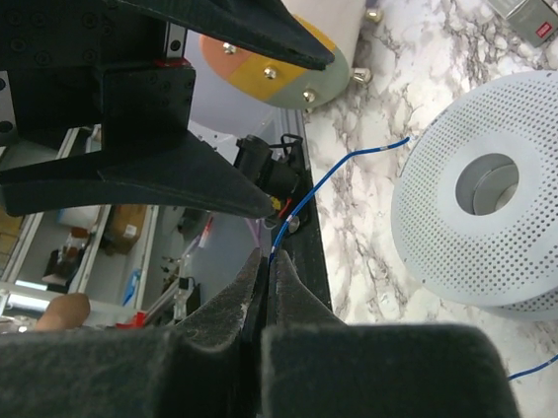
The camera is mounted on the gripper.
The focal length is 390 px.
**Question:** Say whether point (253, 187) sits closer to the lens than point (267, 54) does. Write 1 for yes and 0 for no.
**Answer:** 0

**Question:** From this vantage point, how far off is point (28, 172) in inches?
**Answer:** 6.8 inches

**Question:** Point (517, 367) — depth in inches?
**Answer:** 12.1 inches

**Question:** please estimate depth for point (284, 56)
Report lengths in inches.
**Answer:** 5.4 inches

